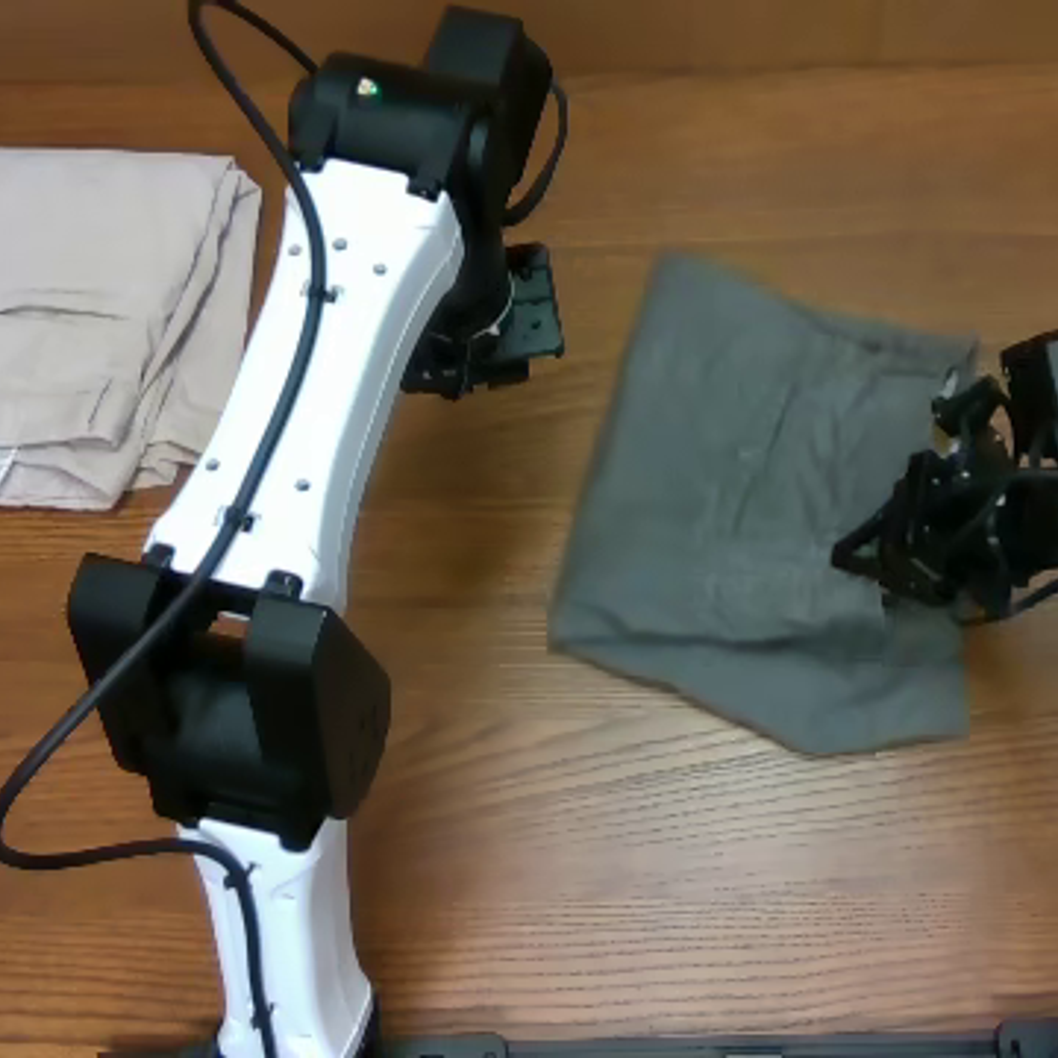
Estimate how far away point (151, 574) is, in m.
0.470
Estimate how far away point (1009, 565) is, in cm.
76.0
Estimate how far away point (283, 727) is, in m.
0.485
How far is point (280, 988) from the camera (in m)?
0.613
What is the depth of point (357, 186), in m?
0.529
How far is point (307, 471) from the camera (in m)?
0.488
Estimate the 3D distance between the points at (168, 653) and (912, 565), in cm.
41.6
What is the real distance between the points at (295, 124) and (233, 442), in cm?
15.3
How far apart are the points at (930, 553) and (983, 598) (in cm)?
5.4
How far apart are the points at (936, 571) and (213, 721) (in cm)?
42.2
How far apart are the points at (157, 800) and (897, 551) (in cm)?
41.5
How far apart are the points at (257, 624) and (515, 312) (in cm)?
30.0
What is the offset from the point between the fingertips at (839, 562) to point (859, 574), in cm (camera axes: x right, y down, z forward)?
0.9, 0.7, -3.1
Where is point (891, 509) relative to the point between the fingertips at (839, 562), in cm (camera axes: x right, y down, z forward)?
2.8, -3.4, -4.0
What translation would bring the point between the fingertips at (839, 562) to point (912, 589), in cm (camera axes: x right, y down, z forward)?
3.6, 1.4, -6.6
